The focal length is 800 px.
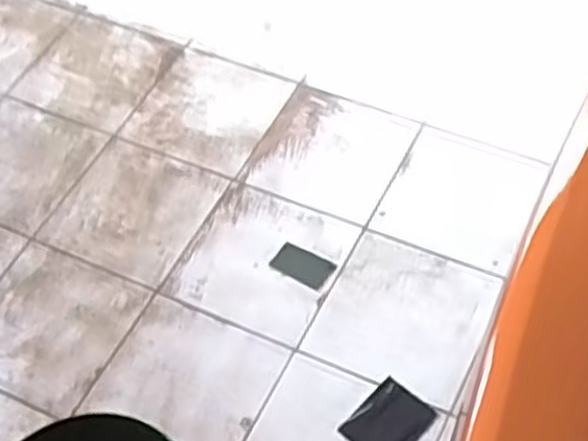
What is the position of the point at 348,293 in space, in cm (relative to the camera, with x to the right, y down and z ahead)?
(10.3, 13.8, 149.5)

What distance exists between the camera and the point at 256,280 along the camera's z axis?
5.020ft

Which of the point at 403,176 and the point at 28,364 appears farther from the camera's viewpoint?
the point at 403,176

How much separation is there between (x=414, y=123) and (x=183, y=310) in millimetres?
645

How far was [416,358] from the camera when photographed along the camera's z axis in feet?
4.59

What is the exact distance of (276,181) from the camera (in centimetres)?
168.3

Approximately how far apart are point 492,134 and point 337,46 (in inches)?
18.48

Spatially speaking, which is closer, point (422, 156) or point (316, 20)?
point (422, 156)

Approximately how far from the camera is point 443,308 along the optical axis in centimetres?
144.6

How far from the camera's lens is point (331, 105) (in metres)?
1.79

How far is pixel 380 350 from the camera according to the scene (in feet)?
4.66

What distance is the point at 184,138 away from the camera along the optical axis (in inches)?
69.81

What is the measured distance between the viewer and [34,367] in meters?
1.46

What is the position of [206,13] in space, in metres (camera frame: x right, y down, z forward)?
(-0.216, -0.508, 2.081)

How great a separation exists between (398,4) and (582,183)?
1366 millimetres

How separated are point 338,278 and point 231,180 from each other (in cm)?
33.5

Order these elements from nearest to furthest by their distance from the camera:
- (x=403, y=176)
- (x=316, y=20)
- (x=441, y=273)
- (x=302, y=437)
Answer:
1. (x=302, y=437)
2. (x=441, y=273)
3. (x=403, y=176)
4. (x=316, y=20)

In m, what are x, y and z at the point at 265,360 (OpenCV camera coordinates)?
(-0.051, 0.252, 1.426)

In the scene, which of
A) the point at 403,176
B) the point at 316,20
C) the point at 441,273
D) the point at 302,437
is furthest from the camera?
the point at 316,20

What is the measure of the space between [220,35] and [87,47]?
31.6cm

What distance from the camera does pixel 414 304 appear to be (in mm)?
1463

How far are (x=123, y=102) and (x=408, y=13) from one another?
2.399 ft

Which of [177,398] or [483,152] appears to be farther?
[483,152]
